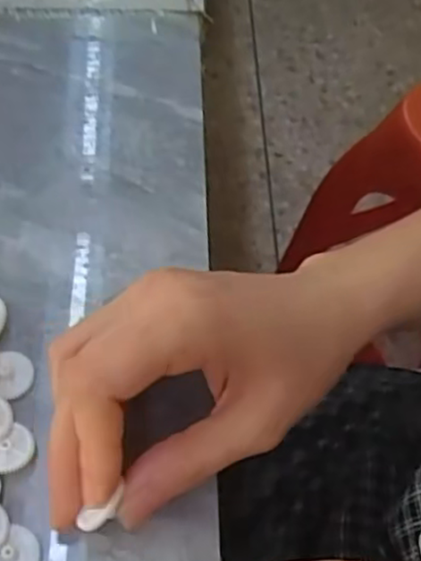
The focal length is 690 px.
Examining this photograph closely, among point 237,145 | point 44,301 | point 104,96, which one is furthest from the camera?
point 237,145

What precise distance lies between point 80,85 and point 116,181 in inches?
2.86

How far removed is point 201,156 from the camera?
1.186 feet

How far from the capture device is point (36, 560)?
24.5 centimetres

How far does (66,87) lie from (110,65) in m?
0.030

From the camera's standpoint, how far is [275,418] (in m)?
0.249

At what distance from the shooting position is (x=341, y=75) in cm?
159.7

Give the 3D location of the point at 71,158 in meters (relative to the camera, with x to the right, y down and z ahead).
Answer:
(-0.072, -0.063, 0.353)

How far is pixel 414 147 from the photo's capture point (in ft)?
2.619

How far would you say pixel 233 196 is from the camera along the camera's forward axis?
1.343 meters

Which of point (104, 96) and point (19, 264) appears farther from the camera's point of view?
point (104, 96)

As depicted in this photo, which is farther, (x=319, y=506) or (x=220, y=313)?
(x=319, y=506)

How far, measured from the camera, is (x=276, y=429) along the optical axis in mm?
250

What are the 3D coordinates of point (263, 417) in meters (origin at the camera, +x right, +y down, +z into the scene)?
(0.019, 0.049, 0.247)

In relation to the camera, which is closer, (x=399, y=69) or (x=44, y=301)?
(x=44, y=301)

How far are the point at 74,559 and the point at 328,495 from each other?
18.8cm

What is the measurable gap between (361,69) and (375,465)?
139.4cm

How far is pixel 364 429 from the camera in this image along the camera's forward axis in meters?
0.415

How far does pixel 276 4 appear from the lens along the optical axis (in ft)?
5.685

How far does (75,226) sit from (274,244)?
0.993 m

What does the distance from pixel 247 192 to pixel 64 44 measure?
0.976 meters

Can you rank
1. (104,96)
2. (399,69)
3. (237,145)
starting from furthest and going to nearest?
1. (399,69)
2. (237,145)
3. (104,96)

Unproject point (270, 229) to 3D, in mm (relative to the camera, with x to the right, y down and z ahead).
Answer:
(113, -97, 1325)
